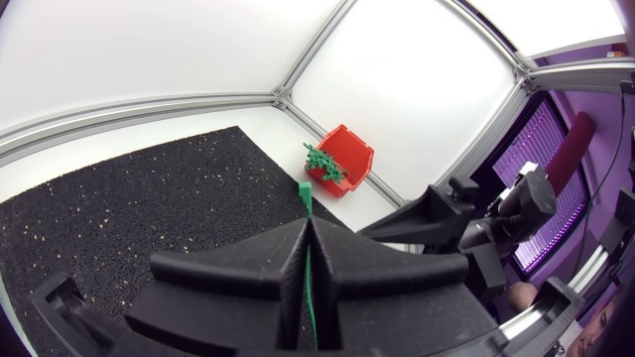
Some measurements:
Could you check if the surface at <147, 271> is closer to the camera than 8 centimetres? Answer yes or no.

no

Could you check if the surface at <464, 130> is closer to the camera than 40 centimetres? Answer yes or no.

no

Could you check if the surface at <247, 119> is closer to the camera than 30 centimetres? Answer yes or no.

no

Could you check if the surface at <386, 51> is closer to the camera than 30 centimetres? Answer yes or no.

no

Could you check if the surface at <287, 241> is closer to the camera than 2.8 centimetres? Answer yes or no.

no

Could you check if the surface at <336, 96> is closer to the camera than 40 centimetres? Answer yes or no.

no

